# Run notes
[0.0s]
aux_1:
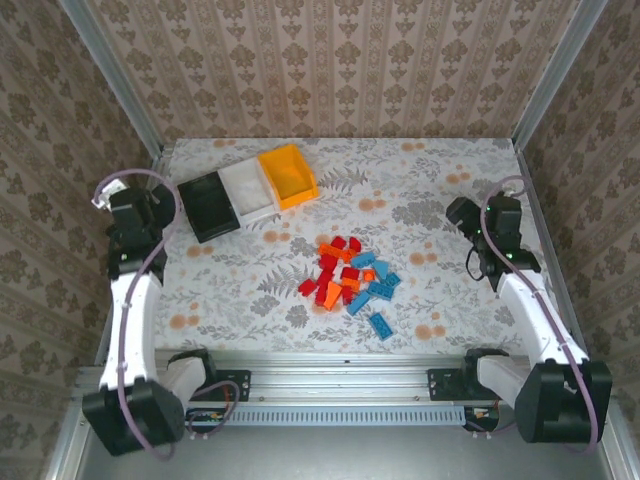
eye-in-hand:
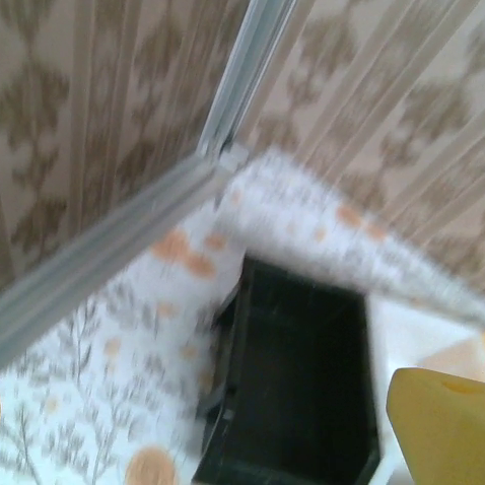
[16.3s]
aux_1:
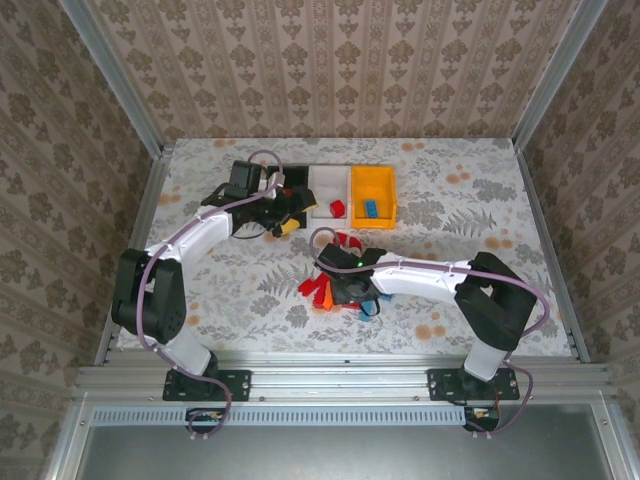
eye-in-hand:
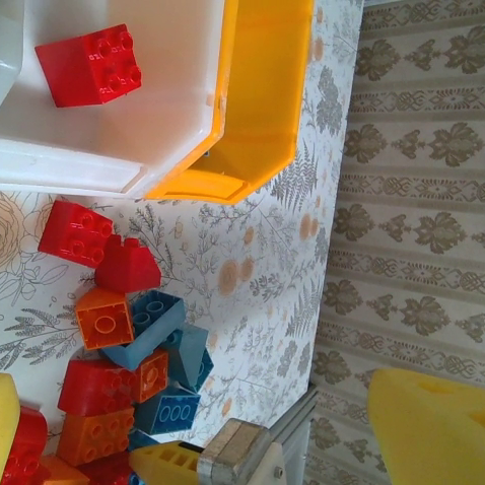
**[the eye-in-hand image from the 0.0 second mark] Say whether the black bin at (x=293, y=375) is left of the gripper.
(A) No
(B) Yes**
(A) No

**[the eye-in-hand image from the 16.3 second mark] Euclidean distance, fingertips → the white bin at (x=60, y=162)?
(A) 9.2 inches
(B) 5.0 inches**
(B) 5.0 inches

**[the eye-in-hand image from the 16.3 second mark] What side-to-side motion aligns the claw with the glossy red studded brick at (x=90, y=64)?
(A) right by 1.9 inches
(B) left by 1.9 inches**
(B) left by 1.9 inches

